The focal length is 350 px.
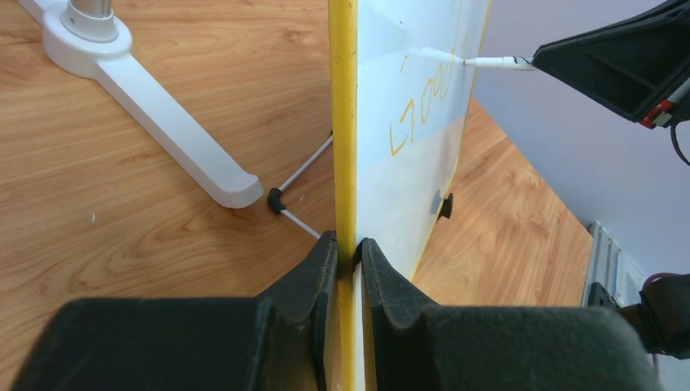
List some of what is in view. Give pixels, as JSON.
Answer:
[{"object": "whiteboard", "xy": [407, 180]}]

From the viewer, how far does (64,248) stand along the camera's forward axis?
0.703 ft

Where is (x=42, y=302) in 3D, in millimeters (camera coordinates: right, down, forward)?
(-175, 59, 196)

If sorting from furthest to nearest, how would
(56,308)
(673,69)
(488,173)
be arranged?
(488,173)
(673,69)
(56,308)

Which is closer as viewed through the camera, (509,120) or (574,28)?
(574,28)

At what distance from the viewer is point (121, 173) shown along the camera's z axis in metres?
0.256

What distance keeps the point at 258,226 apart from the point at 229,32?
24.7 cm

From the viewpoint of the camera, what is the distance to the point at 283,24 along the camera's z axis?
469 millimetres

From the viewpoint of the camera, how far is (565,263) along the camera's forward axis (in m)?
0.565

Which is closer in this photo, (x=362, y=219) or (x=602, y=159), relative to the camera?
(x=362, y=219)

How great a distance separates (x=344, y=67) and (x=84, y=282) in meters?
0.218

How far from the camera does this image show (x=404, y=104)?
146 mm

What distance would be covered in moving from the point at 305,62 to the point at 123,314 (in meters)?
0.461

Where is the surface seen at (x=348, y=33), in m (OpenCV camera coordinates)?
(-0.001, -0.041, 0.087)

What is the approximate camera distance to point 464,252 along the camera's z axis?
43.2cm

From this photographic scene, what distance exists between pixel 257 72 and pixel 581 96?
60.4 centimetres

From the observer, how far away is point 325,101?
1.422 ft

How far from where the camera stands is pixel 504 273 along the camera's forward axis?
456mm
